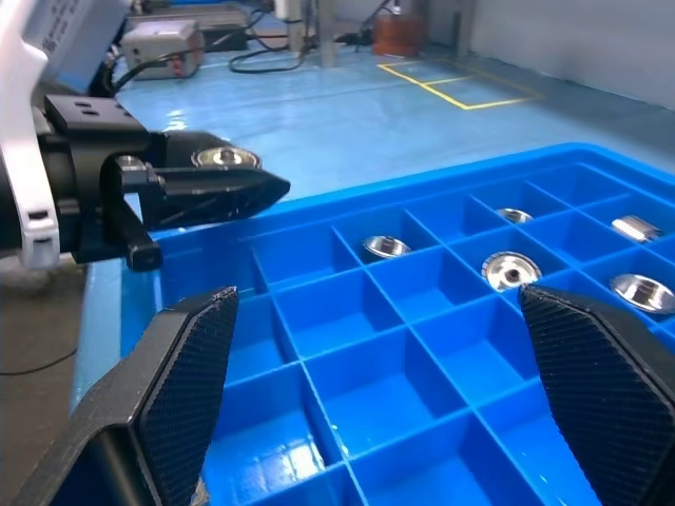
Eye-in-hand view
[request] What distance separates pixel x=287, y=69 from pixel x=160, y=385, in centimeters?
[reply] roughly 90.2 centimeters
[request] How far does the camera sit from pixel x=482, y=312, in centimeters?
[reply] Somewhere near 22.7 centimeters.
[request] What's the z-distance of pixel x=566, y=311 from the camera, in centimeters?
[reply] It's about 8.4 centimeters away.
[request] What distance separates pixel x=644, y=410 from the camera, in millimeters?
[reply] Maybe 63 millimeters.
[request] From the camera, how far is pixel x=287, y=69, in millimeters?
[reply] That's 870 millimeters.
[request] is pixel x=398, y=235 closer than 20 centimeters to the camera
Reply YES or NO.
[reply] NO
